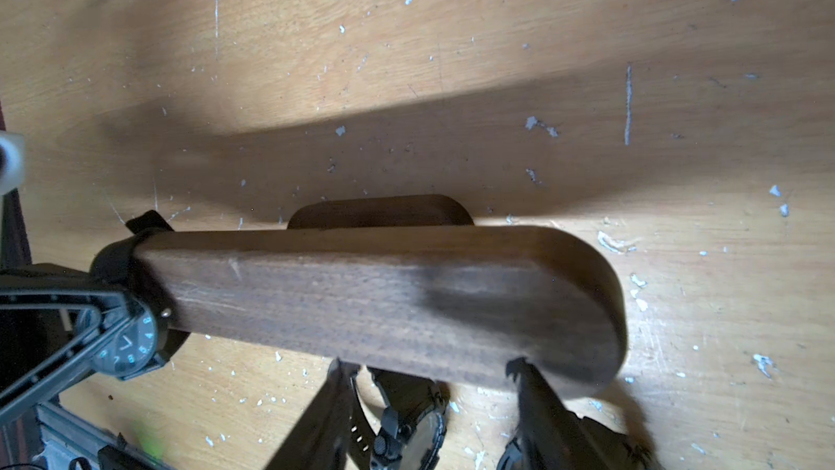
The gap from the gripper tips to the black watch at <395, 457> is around 10.7cm.
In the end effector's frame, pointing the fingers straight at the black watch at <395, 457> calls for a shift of 1.5cm to the left and 10.0cm down.
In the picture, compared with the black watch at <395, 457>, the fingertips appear higher.
